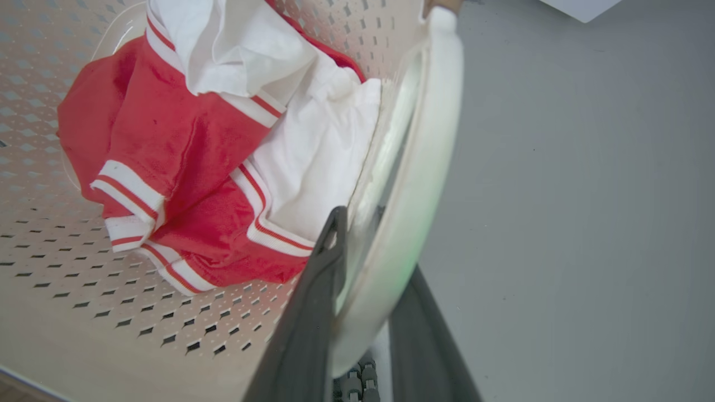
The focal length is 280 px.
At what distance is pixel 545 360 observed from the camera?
12.17 inches

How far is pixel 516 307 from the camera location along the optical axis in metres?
0.31

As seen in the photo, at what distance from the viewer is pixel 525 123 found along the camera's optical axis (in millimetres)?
314

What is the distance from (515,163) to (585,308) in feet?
0.63

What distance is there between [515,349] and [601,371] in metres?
0.11

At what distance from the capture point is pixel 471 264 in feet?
1.03

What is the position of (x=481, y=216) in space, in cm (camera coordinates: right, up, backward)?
(14.6, -2.2, -31.4)

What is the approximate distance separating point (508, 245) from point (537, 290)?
0.06 meters

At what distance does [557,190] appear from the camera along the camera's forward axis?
31.4cm

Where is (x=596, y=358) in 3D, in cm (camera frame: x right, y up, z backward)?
(28.9, -19.2, -30.8)

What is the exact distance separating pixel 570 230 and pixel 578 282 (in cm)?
6.3

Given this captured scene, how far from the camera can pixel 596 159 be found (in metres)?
0.31

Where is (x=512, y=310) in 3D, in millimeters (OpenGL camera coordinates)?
(184, -132, -312)

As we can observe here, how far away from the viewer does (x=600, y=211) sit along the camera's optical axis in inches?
12.32

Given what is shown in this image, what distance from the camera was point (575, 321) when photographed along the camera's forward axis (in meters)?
0.31

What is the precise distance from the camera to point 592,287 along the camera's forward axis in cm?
31.0

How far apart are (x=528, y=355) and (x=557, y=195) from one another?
0.19m

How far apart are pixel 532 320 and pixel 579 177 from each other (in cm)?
17.7
